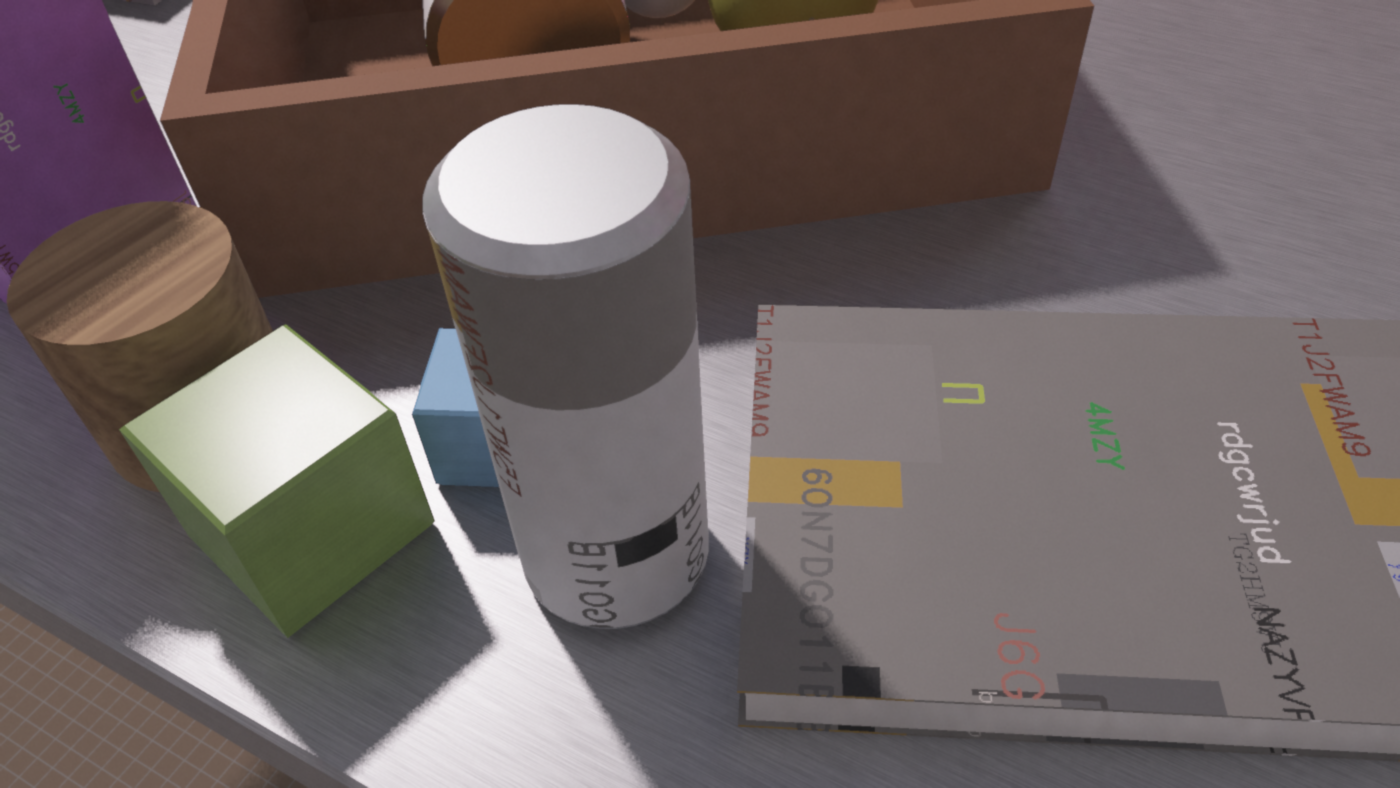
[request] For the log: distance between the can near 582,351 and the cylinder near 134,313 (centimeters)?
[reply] 15.2
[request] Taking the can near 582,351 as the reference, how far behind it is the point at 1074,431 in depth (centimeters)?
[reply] 9.8
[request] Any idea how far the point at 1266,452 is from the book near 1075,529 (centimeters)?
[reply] 6.3
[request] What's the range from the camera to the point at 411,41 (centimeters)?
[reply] 50.7
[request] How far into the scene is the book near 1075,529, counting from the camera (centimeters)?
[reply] 29.5
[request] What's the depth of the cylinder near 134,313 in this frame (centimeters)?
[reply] 29.9
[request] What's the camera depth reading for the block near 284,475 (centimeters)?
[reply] 27.6
